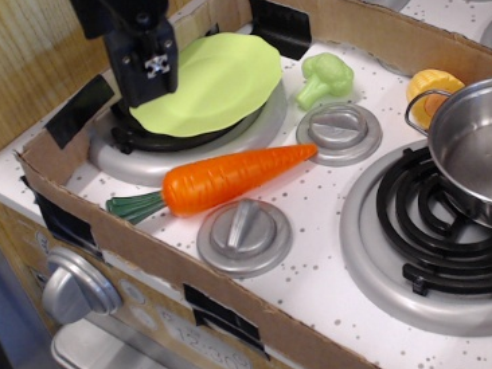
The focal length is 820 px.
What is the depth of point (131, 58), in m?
0.357
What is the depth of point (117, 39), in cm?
35.4
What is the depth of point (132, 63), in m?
0.360
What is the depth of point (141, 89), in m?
0.387
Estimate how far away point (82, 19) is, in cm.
41.5
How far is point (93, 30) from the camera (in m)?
0.424
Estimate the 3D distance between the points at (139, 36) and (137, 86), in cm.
4.0
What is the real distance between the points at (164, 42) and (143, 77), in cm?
2.9
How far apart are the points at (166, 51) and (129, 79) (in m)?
0.021
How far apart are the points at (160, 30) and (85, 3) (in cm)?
7.5
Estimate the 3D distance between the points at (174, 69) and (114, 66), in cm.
2.7
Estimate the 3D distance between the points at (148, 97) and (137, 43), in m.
0.046
